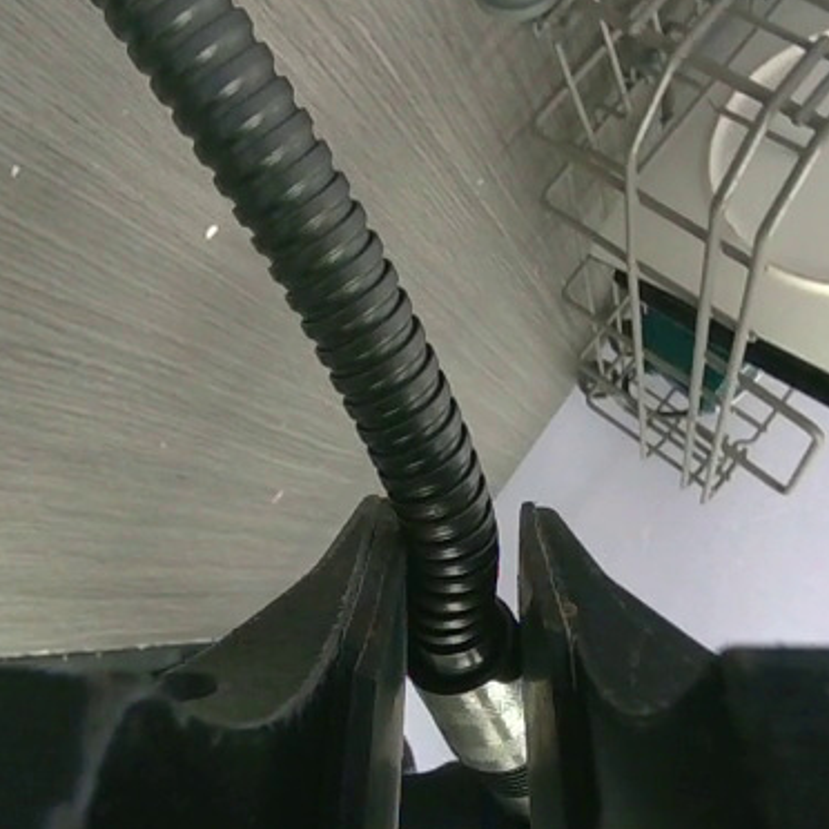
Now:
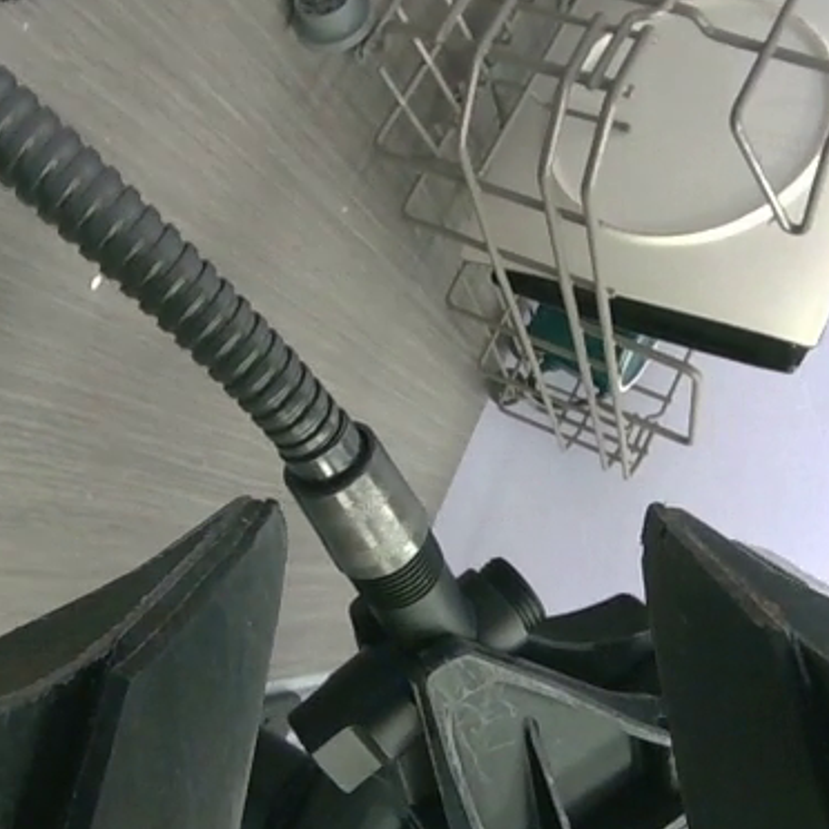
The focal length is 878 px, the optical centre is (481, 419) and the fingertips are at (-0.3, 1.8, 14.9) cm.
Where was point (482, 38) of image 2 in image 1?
[683, 40]
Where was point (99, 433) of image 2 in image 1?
[184, 384]
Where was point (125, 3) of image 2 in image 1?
out of view
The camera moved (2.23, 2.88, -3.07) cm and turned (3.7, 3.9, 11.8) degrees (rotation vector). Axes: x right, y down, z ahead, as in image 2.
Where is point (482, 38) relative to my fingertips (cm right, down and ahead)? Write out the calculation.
In image 1: (683, 40)
Lens distortion: small
Corrected for the turn = (683, 40) rotated by (-3.7, -3.9, -11.8) degrees = (544, 83)
Disparity in x = 544 - 482 = 62 px
Pixels from centre = 544 - 481 = 63 px
Depth = (focal length × move right - pixels from centre × move ahead) / disparity = (878 × 2.23 - 63 × (-3.07)) / 62 = (1957.94 - (-193.41)) / 62 = 2151.35 / 62 = 34.7 cm
Right of the camera = (x - centre x) × depth / focal length = (482 - 481) × 34.7 / 878 = 0.0 cm
Down from the camera = (y - centre y) × depth / focal length = (38 - 419) × 34.7 / 878 = -15.1 cm
Offset = (right, down, depth) - fingertips = (0.0, -15.1, 34.7) - (-0.3, 1.8, 14.9) = (0.3, -16.9, 19.8) cm
Would the fingertips close on that exact spot? no
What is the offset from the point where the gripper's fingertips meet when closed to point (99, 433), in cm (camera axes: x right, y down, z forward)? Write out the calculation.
In image 1: (184, 384)
Lens distortion: small
Corrected for the turn = (184, 384) rotated by (-3.7, -3.9, -11.8) degrees = (120, 510)
Disparity in y = 510 - 433 = 77 px
Pixels from centre = 510 - 419 = 91 px
Depth = (focal length × move down - pixels from centre × move ahead) / disparity = (878 × 2.88 - 91 × (-3.07)) / 77 = (2528.64 - (-279.37)) / 77 = 2808.01 / 77 = 36.5 cm
Right of the camera = (x - centre x) × depth / focal length = (99 - 481) × 36.5 / 878 = -15.9 cm
Down from the camera = (y - centre y) × depth / focal length = (433 - 419) × 36.5 / 878 = 0.6 cm
Offset = (right, down, depth) - fingertips = (-15.9, 0.6, 36.5) - (-0.3, 1.8, 14.9) = (-15.6, -1.2, 21.6) cm
Would the fingertips close on that exact spot? no
